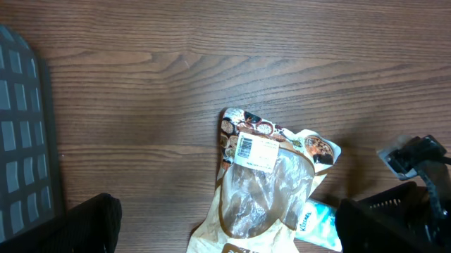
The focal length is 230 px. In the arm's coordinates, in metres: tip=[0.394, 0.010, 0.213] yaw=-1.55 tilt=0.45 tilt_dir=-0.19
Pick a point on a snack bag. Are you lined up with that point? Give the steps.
Snack bag: pixel (275, 159)
Where the gripper would land: (209, 149)
Offset right in the picture ~ 0.076 m
Offset up in the picture ~ -0.005 m
Picture right, in the arm's axes = (cos(yaw), sin(yaw)) = (cos(-1.55), sin(-1.55)) = (0.021, -1.000)
Picture up, in the arm's axes = (-sin(yaw), cos(yaw)) = (1.000, 0.021)
Move = offset right * picture right + offset up * picture up = 0.076 * (0.021, -1.000) + (-0.005) * (1.000, 0.021) = (-0.003, -0.076) m
Goal = tip + move = (0.394, 0.010) + (-0.003, -0.076) = (0.391, -0.066) m
Length of the move = sqrt((-0.003)**2 + (-0.076)**2) = 0.076 m
Lined up (within 0.02 m)? 0.076 >= 0.02, so no
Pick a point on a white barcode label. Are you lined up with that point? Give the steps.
White barcode label: pixel (257, 148)
Where the gripper would land: (209, 149)
Offset right in the picture ~ 0.055 m
Offset up in the picture ~ 0.007 m
Picture right, in the arm's axes = (cos(yaw), sin(yaw)) = (cos(-1.55), sin(-1.55)) = (0.021, -1.000)
Picture up, in the arm's axes = (-sin(yaw), cos(yaw)) = (1.000, 0.021)
Move = offset right * picture right + offset up * picture up = 0.055 * (0.021, -1.000) + 0.007 * (1.000, 0.021) = (0.008, -0.055) m
Goal = tip + move = (0.394, 0.010) + (0.008, -0.055) = (0.402, -0.045) m
Length of the move = sqrt(0.008**2 + (-0.055)**2) = 0.056 m
Lined up (within 0.02 m)? 0.056 >= 0.02, so no
